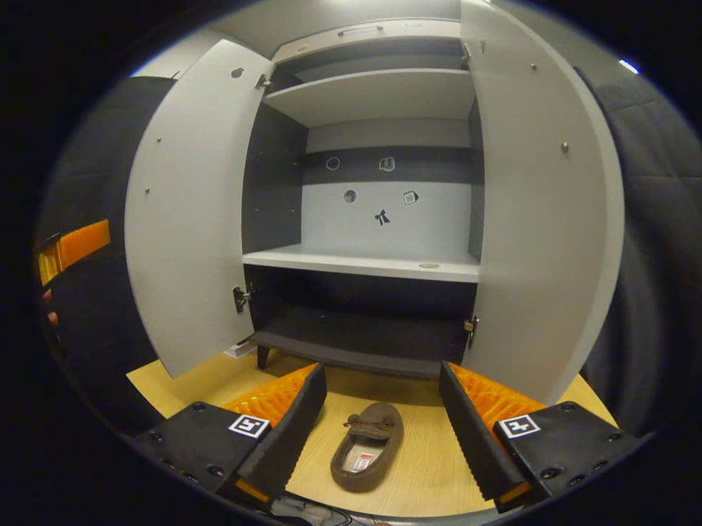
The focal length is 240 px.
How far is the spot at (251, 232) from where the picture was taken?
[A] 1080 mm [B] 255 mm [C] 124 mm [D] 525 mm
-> D
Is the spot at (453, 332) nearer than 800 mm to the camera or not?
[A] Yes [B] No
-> A
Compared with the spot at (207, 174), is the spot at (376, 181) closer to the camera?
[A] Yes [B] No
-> B
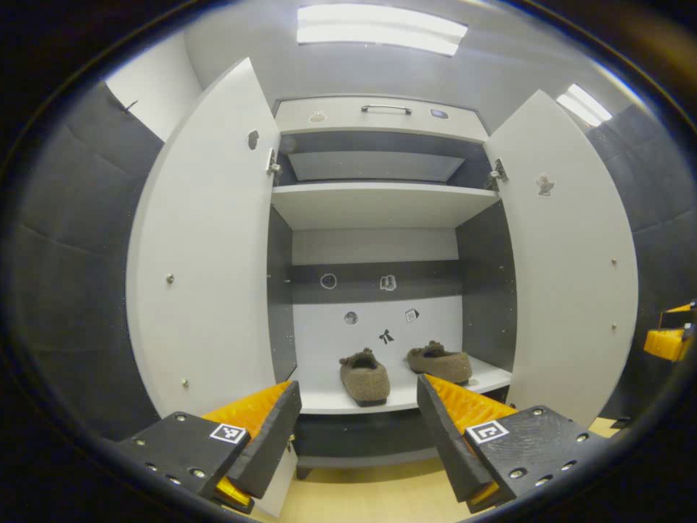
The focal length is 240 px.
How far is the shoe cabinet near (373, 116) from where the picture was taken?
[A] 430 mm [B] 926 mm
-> A
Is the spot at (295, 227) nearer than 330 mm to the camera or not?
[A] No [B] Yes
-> A
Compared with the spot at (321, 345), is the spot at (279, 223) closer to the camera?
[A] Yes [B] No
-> A
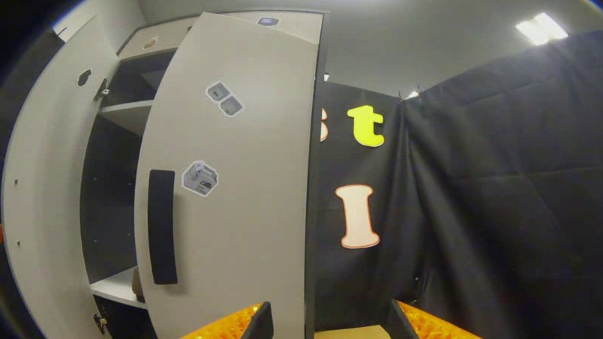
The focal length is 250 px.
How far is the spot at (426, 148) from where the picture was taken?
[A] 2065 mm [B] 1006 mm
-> B
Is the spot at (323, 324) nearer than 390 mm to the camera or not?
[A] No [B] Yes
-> A
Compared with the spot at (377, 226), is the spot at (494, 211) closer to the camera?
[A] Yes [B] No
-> A
